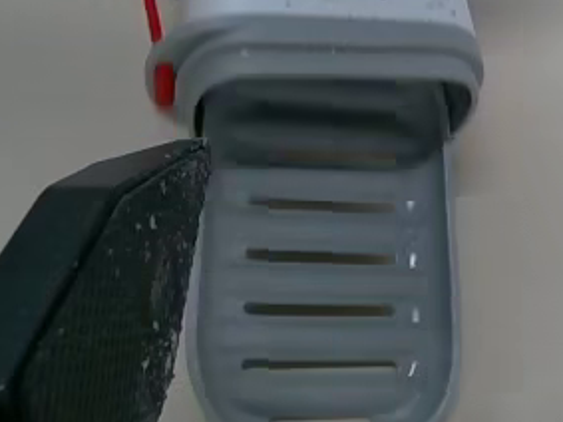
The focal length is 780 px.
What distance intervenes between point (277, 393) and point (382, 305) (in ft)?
0.095

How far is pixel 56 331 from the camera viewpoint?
0.214 ft

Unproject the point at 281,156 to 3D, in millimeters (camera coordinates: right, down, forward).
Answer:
(0, -13, 178)

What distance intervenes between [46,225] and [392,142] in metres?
0.119

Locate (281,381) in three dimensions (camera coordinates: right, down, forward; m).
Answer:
(0.001, 0.033, 0.161)

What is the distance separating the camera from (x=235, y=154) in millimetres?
177

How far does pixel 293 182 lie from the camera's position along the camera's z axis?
0.585 ft

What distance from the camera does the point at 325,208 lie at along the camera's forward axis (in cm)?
18.0

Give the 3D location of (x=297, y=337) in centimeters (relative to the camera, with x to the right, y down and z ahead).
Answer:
(0.4, 2.5, 16.5)

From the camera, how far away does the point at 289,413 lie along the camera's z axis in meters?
0.159

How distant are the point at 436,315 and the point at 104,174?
0.334 ft

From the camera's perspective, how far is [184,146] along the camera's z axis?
9.6cm

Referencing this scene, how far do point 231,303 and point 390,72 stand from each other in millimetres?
58

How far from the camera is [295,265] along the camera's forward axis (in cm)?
17.2

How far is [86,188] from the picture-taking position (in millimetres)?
78

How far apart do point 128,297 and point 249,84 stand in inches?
3.87

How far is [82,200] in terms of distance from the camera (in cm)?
7.6

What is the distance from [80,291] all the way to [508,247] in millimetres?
129
